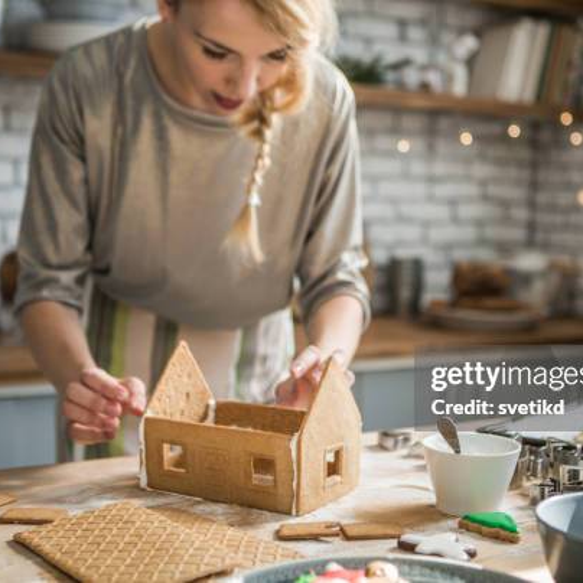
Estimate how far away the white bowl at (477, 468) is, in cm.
116.6
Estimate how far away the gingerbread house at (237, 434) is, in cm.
122.6
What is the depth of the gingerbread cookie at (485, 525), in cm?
109.8
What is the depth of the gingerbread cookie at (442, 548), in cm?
102.6
